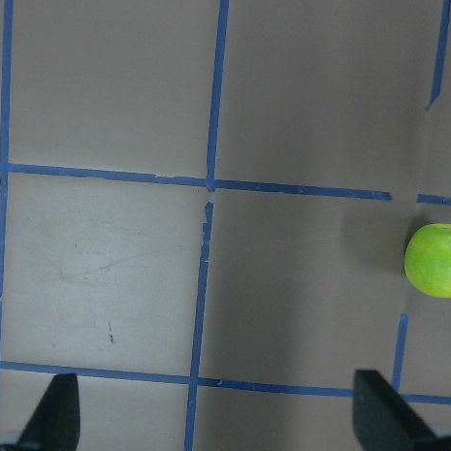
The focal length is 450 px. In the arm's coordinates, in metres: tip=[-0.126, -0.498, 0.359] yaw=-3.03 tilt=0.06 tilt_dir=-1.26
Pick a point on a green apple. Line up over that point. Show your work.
Green apple: at (445, 252)
Spot straight below the gripper: (195, 251)
Gap right in the picture ≈ 0.254 m
Gap up in the picture ≈ 0.001 m
Picture right, in the arm's axes = (cos(yaw), sin(yaw)) = (cos(-3.03), sin(-3.03)) = (-0.994, -0.111)
Picture up, in the arm's axes = (-sin(yaw), cos(yaw)) = (0.111, -0.994)
Move = gap right × picture right + gap up × picture up = 0.254 × (-0.994, -0.111) + 0.001 × (0.111, -0.994) = (-0.252, -0.029) m
Goal = tip + move = (-0.126, -0.498) + (-0.252, -0.029) = (-0.378, -0.527) m
Length of the move = √((-0.252)² + (-0.029)²) = 0.254 m
Lined up before moving (within 0.02 m)? 0.254 ≥ 0.02, so no
